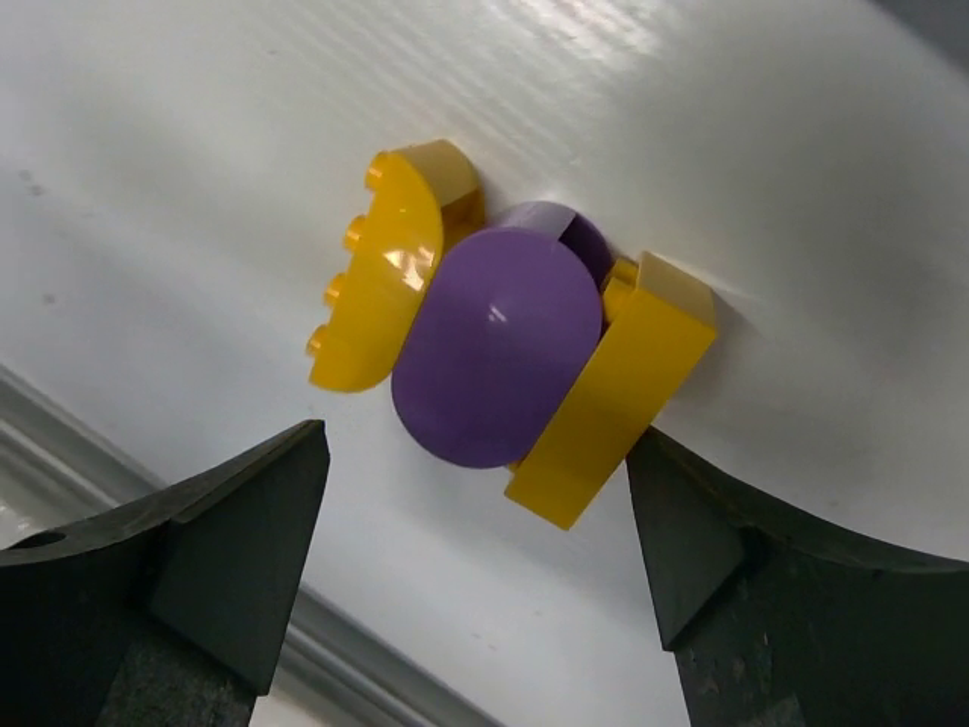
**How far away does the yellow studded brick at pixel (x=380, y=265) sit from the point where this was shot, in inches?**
I'd estimate 5.1 in.

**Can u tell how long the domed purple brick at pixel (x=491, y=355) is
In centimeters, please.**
Around 6.7 cm, longest side.

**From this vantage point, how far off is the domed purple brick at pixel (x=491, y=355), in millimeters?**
About 132 mm.

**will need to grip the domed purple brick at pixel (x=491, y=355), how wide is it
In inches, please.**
1.5 in or so.

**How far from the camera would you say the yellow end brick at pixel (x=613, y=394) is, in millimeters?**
Approximately 128 mm.

